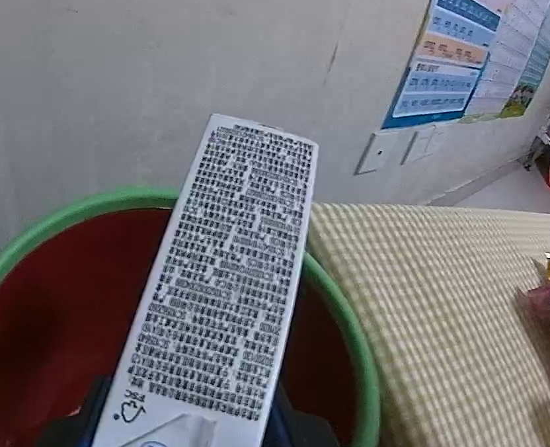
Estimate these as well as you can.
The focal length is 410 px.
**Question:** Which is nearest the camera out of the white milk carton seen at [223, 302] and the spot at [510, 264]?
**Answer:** Closer: the white milk carton seen at [223, 302]

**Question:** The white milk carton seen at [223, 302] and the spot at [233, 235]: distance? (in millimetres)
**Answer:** About 19 millimetres.

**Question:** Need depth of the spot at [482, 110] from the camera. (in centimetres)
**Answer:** The depth is 102.3 centimetres.

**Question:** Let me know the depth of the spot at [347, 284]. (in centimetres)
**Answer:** Its depth is about 30.6 centimetres.

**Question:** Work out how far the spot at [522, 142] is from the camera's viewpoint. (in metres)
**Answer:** The camera is 1.752 metres from the spot at [522, 142].

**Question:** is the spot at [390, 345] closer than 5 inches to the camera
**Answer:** No.

